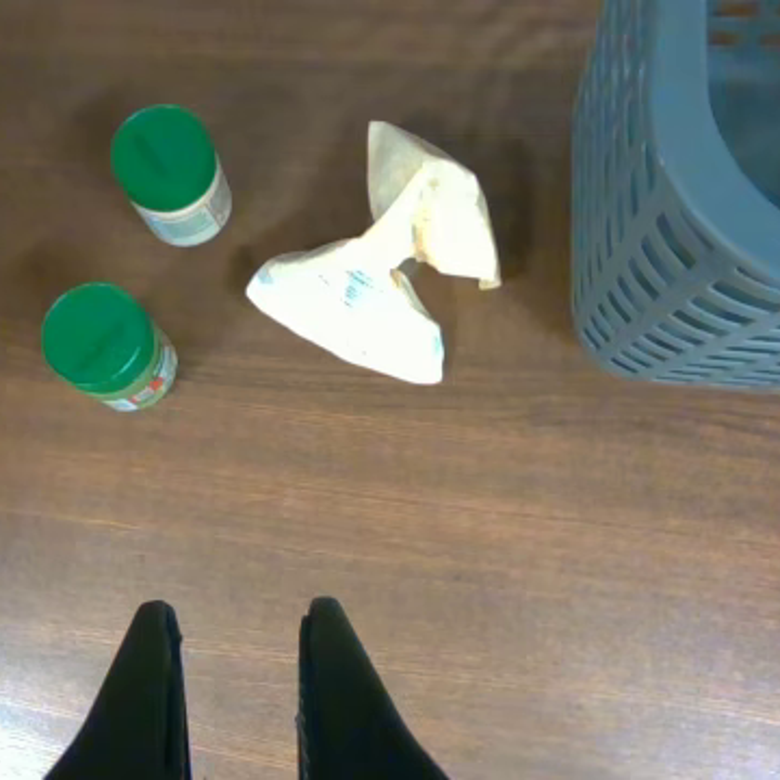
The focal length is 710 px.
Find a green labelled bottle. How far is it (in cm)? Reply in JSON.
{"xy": [107, 349], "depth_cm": 42.8}
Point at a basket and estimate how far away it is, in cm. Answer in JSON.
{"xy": [776, 118], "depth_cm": 47.2}
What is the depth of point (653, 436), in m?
0.458
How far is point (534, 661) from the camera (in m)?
0.438
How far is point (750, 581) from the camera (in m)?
0.432
